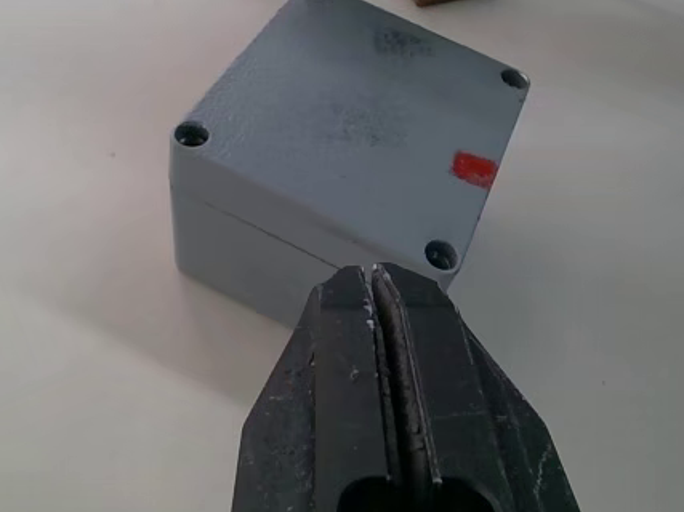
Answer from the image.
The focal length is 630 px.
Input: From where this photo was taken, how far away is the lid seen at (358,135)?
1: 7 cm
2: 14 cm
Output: 2
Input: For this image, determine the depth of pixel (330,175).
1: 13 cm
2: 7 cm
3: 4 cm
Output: 1
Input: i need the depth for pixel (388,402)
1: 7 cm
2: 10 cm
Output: 1
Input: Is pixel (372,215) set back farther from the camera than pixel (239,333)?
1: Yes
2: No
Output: 2
